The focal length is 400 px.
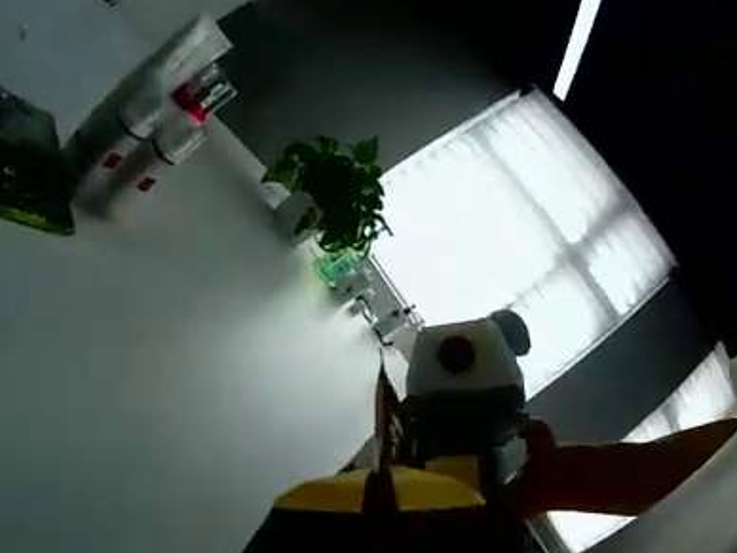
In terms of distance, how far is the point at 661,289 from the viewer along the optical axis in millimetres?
2212

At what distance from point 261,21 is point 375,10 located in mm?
1005

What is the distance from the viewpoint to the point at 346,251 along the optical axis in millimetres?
1323

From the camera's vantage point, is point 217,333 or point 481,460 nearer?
point 481,460

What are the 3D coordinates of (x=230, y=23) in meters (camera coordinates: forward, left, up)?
(2.963, 1.248, 2.300)

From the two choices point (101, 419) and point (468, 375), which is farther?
point (468, 375)

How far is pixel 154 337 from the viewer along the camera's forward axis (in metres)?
0.28

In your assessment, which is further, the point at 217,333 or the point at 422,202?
the point at 422,202

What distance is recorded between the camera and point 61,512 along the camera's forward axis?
4.62 inches

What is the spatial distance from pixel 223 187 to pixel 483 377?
71.9 cm

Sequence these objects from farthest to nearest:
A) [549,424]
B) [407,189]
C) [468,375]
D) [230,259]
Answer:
[407,189], [549,424], [230,259], [468,375]

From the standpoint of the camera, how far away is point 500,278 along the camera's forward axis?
2462 millimetres

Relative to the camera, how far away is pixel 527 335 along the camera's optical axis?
0.869ft

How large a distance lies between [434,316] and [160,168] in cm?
228.5

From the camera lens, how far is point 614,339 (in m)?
2.21

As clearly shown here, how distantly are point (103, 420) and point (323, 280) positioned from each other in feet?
3.56

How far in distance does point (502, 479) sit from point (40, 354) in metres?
0.25

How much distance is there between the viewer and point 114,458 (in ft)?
0.56

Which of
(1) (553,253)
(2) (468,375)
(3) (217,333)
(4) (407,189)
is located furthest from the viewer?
(4) (407,189)

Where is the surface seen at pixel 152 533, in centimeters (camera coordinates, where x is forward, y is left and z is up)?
(15.9, 11.6, -13.6)

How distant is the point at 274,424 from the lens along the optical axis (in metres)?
0.38

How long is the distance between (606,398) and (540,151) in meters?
1.75

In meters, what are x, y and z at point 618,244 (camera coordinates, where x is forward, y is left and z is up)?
(2.364, -1.711, 0.232)
